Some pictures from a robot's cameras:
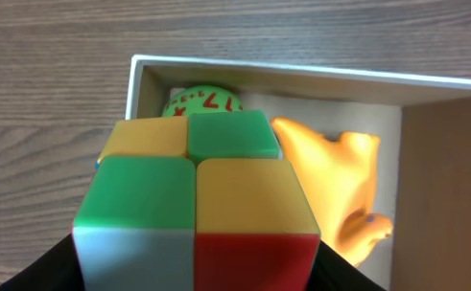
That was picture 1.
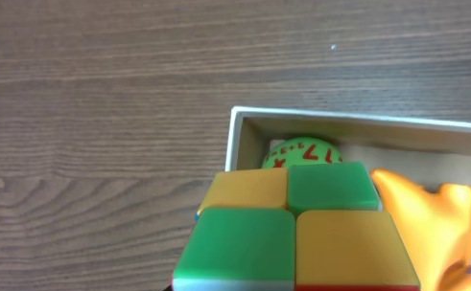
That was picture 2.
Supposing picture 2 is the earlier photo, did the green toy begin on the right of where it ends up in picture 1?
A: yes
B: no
A
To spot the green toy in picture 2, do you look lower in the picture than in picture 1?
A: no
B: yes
B
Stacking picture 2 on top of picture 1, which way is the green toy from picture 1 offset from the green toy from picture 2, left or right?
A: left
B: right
A
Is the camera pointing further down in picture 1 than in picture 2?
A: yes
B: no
A
